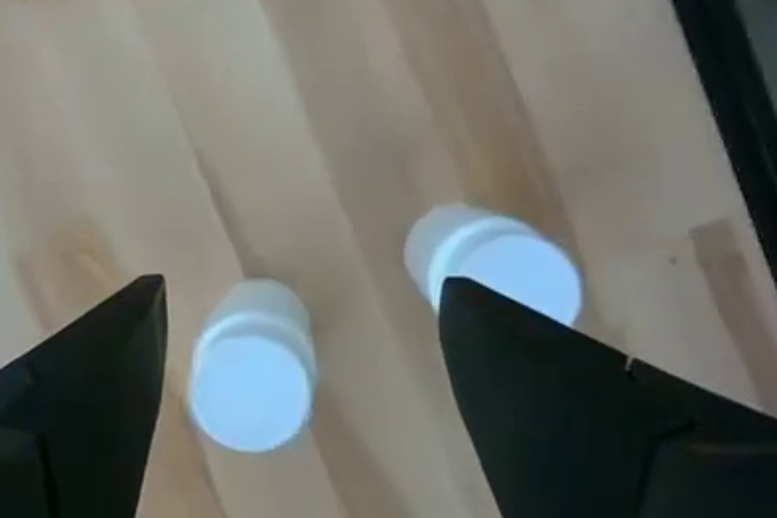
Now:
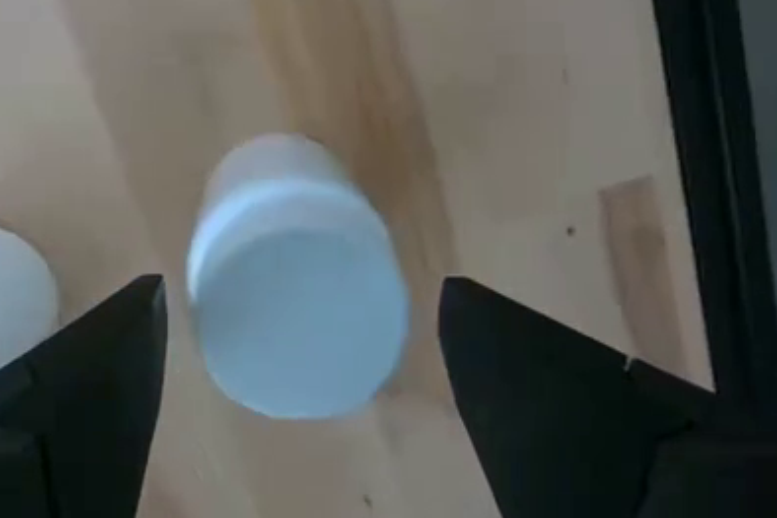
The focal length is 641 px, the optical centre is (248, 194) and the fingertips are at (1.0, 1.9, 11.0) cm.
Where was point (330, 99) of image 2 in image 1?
[491, 175]
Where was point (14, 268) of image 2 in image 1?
[279, 306]
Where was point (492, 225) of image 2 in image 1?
[614, 257]
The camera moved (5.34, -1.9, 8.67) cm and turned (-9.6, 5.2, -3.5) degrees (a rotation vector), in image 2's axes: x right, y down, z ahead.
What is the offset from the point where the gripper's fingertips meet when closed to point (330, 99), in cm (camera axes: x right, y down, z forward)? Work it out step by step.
In image 1: (491, 175)
Lens distortion: small
With the camera's turn undone = (491, 175) rotated by (9.6, -5.2, 3.5) degrees = (434, 81)
Disparity in x = 434 − 330 = 104 px
Pixels from centre = 434 − 248 = 186 px
Depth = (focal length × move right − pixels from centre × move ahead) / disparity = (641 × 5.34 − 186 × 8.67) / 104 = (3422.94 − 1612.62) / 104 = 1810.32 / 104 = 17.4 cm
Right of the camera = (x − centre x) × depth / focal length = (330 − 248) × 17.4 / 641 = 2.2 cm
Down from the camera = (y − centre y) × depth / focal length = (99 − 194) × 17.4 / 641 = -2.6 cm
Offset = (right, down, depth) − fingertips = (2.2, -2.6, 17.4) − (1.0, 1.9, 11.0) = (1.2, -4.5, 6.4) cm
Between the fingers? no
